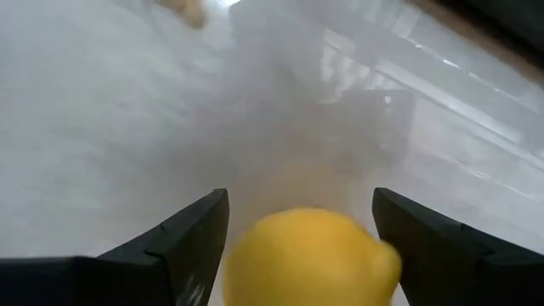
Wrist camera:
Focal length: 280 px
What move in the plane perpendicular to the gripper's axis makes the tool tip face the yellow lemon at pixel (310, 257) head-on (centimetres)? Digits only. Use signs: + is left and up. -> (-0.1, -0.7)
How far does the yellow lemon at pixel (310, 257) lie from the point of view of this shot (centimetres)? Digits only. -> 8.8
